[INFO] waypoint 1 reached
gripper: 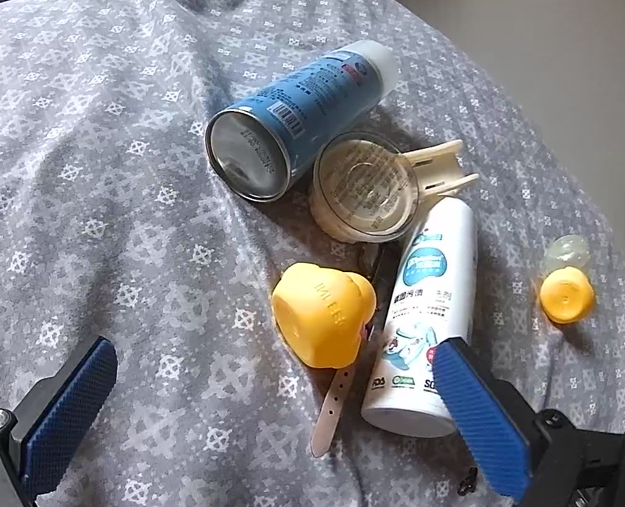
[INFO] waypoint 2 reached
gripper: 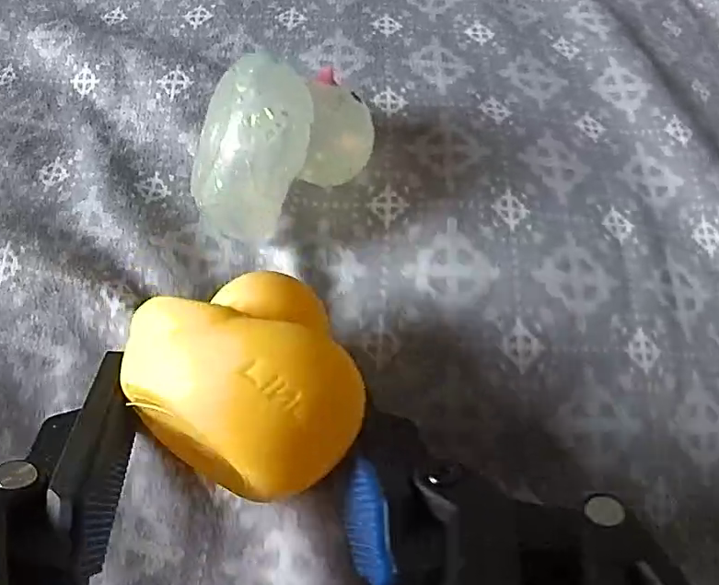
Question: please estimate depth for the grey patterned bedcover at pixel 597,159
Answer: 175 millimeters

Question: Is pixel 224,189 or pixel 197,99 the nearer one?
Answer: Pixel 224,189

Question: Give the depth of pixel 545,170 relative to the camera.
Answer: 171 millimeters

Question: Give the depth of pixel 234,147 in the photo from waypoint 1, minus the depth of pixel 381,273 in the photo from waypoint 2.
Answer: 25 millimeters

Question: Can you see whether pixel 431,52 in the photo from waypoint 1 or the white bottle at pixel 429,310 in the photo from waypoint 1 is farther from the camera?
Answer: Pixel 431,52 in the photo from waypoint 1

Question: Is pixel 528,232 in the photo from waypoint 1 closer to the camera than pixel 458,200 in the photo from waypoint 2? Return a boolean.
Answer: False

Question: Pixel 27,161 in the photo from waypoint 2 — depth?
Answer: 158 millimeters

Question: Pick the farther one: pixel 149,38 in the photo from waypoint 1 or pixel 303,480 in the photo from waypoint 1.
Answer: Pixel 149,38 in the photo from waypoint 1

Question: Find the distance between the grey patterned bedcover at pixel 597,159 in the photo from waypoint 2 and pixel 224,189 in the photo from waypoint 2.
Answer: 124 millimeters

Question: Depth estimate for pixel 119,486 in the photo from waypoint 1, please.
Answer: 109 millimeters

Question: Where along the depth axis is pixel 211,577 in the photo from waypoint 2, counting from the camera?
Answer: 112 millimeters

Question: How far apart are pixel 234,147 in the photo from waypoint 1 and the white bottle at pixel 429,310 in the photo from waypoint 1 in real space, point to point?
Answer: 119 millimeters

